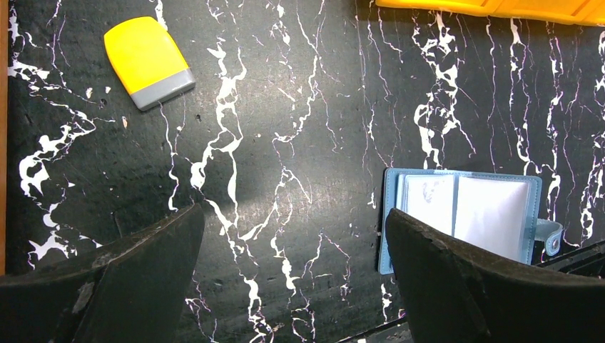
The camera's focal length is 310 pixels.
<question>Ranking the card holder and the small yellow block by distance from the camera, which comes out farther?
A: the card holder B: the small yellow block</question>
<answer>A</answer>
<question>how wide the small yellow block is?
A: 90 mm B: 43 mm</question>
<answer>B</answer>
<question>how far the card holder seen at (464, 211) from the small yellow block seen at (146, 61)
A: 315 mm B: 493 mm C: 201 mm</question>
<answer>A</answer>
